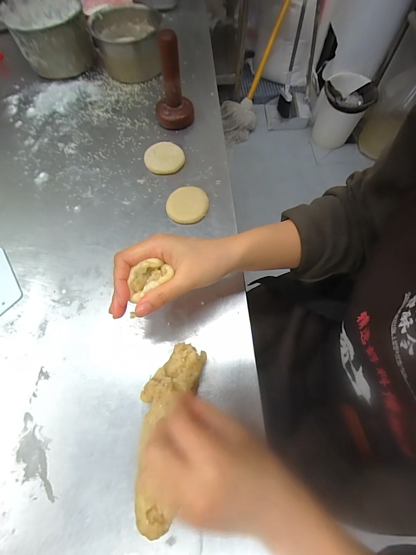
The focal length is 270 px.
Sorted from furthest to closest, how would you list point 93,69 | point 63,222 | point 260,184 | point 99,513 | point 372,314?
1. point 260,184
2. point 93,69
3. point 63,222
4. point 99,513
5. point 372,314

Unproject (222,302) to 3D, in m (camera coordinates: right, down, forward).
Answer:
(0.020, 0.033, 0.352)

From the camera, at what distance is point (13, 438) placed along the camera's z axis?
0.292 meters

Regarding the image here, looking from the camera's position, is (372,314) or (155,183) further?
(155,183)

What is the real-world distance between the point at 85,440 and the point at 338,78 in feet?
6.176

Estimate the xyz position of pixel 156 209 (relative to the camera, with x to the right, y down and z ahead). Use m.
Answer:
(-0.080, -0.104, 0.411)

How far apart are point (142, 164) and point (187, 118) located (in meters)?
0.127

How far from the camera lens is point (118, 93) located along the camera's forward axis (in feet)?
1.706

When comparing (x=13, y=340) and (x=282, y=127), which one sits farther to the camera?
(x=282, y=127)

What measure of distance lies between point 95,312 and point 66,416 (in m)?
0.120

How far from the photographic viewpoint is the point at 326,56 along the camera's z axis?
6.087ft

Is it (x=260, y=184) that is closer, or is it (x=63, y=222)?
(x=63, y=222)

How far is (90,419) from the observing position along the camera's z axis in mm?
298

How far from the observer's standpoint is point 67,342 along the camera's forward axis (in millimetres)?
333

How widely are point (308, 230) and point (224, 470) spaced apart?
0.247 meters

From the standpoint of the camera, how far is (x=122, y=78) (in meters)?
0.523

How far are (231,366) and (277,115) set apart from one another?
180.6 cm

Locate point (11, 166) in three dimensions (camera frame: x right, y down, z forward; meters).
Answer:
(-0.331, -0.187, 0.449)

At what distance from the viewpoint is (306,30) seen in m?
1.513

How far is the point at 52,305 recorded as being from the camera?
1.156 feet

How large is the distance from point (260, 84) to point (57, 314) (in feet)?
6.256

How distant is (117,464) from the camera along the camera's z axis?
282 millimetres

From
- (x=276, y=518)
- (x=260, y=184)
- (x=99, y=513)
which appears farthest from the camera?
(x=260, y=184)
